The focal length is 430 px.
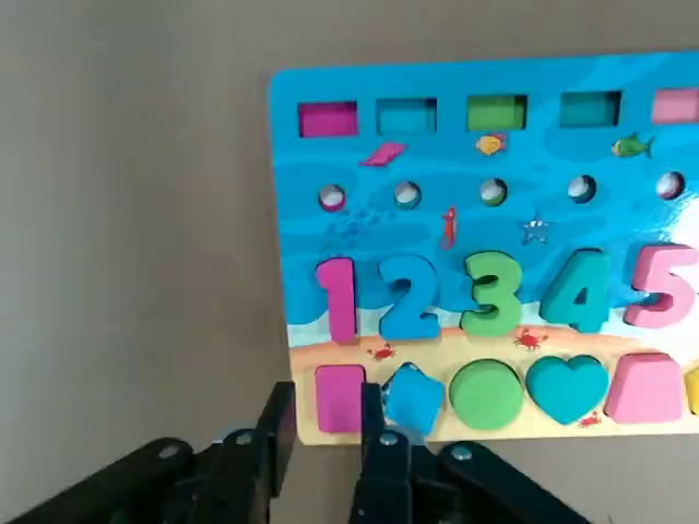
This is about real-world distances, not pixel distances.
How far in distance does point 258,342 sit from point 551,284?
145mm

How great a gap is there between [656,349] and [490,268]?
0.317 ft

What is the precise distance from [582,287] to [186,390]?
0.663 feet

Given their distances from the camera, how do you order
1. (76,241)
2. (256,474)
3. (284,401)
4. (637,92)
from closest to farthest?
1. (256,474)
2. (284,401)
3. (637,92)
4. (76,241)

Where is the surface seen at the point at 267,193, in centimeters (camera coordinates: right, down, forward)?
(-3.9, -3.4, 19.5)

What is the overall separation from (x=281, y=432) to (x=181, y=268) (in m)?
0.111

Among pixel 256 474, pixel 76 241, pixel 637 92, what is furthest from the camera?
pixel 76 241

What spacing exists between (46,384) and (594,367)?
10.96 inches

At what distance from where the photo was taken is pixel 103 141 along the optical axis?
0.623ft

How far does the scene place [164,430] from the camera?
0.740 feet

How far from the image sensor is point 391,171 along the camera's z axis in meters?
0.189

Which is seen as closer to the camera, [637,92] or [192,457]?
[192,457]

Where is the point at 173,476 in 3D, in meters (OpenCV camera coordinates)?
(-0.042, 0.049, 0.099)

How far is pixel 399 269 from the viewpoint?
0.196m

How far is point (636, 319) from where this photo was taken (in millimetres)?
201

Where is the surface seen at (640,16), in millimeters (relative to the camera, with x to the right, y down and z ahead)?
(122, -106, 177)

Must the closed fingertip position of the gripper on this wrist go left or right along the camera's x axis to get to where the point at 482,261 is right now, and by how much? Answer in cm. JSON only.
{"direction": "right", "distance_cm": 6.8}

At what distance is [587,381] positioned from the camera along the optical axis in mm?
205

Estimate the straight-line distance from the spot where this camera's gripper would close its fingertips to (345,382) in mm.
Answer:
55

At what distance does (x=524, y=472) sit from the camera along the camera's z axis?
230 mm

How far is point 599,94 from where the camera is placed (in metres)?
0.183

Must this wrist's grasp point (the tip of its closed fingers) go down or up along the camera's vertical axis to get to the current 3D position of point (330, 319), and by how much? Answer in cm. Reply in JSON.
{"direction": "up", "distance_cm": 2.6}

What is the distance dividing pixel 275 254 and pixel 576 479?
203 millimetres

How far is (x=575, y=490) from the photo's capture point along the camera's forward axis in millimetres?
233

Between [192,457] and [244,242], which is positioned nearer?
[192,457]

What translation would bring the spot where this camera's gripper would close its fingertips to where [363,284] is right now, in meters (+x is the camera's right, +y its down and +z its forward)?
(0.014, -0.043, 0.045)

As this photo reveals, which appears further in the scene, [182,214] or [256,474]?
[182,214]
